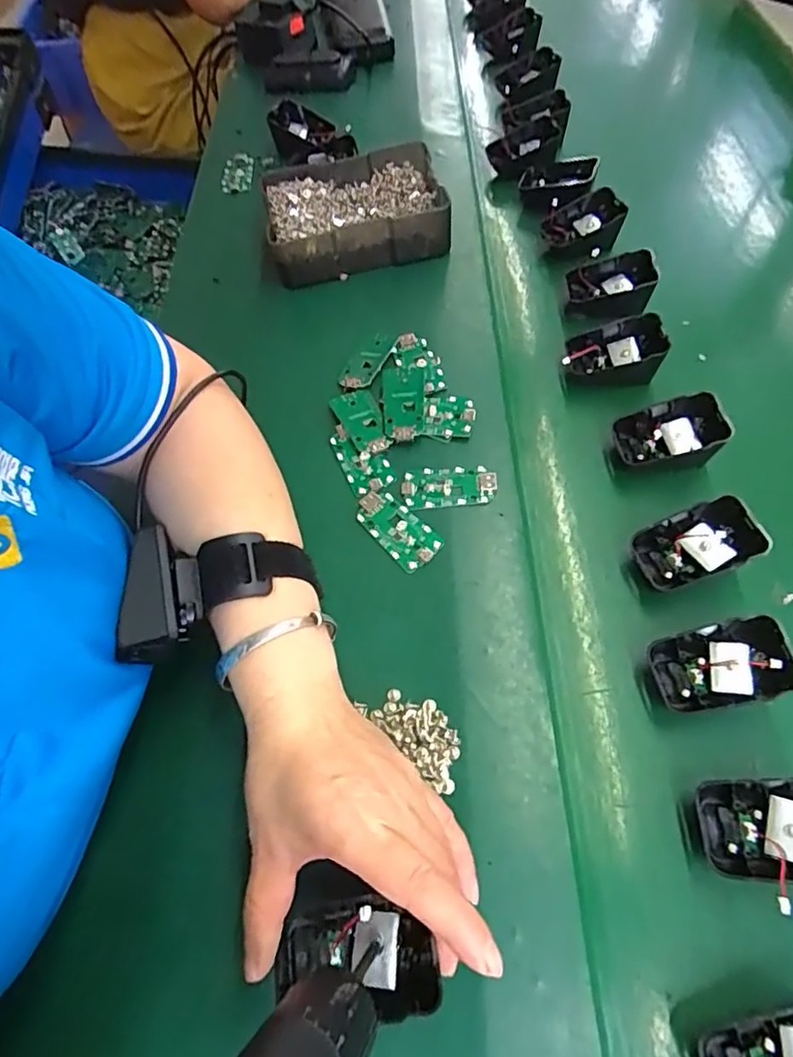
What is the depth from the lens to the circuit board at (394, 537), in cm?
39.1
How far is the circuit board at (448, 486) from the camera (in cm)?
40.5
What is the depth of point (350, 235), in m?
0.52
